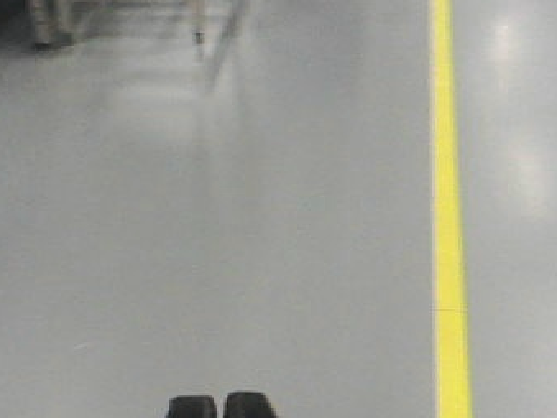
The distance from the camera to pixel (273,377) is 4.9 ft.
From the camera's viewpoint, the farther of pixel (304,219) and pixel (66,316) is pixel (304,219).
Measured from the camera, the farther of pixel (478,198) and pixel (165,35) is pixel (165,35).
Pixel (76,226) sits 6.2 ft from the camera.
